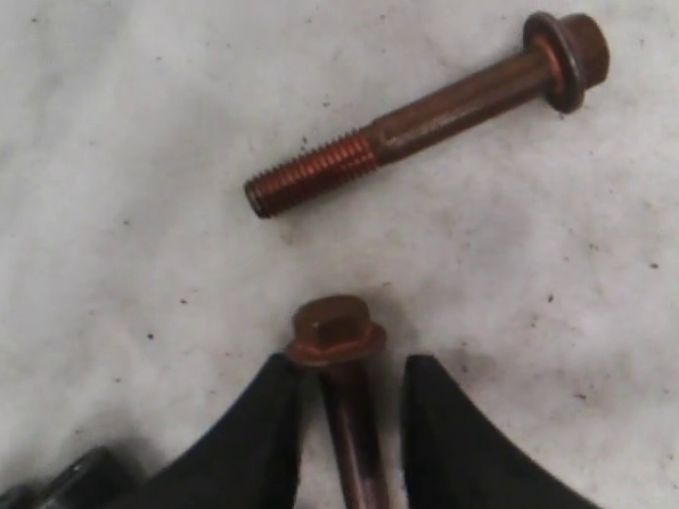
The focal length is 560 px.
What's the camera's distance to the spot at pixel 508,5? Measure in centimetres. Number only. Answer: 11.8
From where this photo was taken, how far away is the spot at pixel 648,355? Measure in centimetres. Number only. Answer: 13.2
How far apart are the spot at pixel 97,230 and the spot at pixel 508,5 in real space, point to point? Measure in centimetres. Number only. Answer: 10.0
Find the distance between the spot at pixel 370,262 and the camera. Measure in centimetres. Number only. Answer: 12.5
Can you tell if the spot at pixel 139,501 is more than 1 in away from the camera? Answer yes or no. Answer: Yes.
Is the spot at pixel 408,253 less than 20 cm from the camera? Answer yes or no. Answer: Yes.
